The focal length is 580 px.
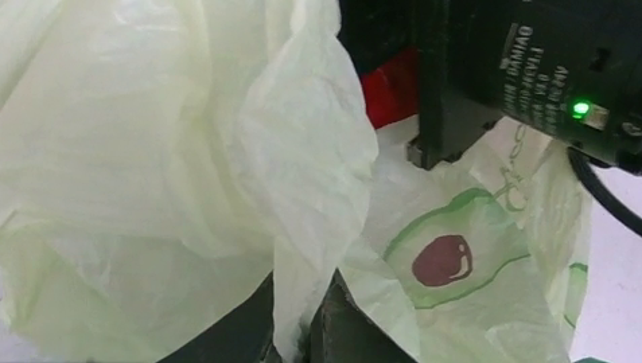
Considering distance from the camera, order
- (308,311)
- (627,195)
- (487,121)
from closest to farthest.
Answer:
1. (308,311)
2. (487,121)
3. (627,195)

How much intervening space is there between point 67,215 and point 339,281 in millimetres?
128

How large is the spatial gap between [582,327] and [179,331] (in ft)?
0.887

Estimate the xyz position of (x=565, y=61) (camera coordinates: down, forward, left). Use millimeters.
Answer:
(-30, 145, -61)

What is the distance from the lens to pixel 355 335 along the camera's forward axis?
90mm

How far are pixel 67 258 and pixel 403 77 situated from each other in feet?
0.438

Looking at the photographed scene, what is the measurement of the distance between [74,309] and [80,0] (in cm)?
10.6

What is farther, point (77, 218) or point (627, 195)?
point (627, 195)

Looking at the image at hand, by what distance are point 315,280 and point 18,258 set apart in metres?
0.145

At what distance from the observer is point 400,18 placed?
0.165 metres

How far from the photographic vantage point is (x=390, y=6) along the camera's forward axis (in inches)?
6.31

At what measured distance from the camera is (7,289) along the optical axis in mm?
207

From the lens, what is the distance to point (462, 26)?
15.7 centimetres

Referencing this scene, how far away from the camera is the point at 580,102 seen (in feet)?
0.479

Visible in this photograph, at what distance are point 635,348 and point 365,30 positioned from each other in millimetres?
342

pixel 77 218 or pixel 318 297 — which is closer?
pixel 318 297

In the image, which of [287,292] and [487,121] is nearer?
[287,292]

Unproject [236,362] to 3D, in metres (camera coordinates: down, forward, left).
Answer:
(0.025, 0.080, 0.012)

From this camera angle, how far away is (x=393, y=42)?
16.8cm

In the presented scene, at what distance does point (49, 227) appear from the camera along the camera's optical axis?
20.7cm

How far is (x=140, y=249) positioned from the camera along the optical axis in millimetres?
204

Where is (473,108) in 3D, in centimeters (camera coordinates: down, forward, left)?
(-2.3, 18.3, -4.8)

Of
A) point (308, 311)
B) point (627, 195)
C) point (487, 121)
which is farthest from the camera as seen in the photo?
point (627, 195)
